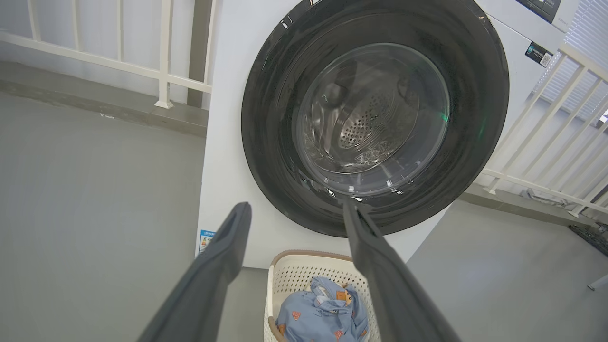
closest between the door at (271,118) and the spot at pixel (124,96) - the door at (271,118)
range to the spot at pixel (505,174) - 159.7 centimetres
the spot at pixel (422,111) camera depth - 46.1 centimetres
range the door at (271,118) to the spot at pixel (123,207) - 56.8 centimetres
